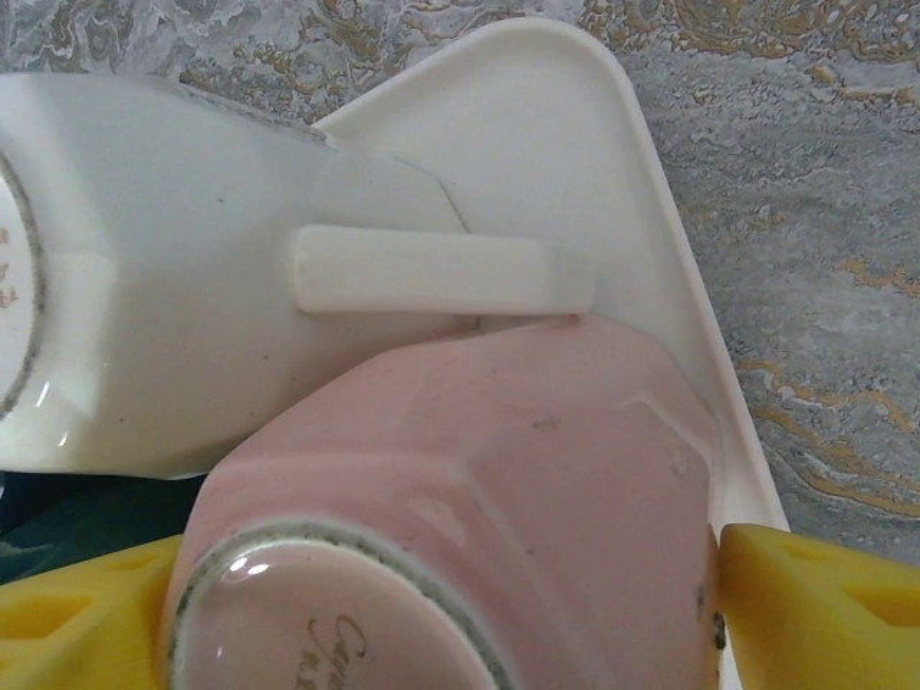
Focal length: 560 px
Input: Along the image's horizontal, which way should someone push the cream mug at (158, 288) to move it toward the pink mug at (475, 489), left or right?
Output: right
Input: If this photo were rotated 180 degrees, which side would the tray at (633, 187) be on, right or left?
Output: left
Input: Is a small leftward camera yaw a good way to centre the tray at (633, 187)?
Output: no
Input: After rotating the picture half a turn, is the cream mug at (158, 288) on the left or right of the pink mug at (475, 489)?
Output: right
Input: With y pointing up, when moving the mouse from the pink mug at (475, 489) to the cream mug at (158, 288), is the vertical offset negative or positive?
Output: positive
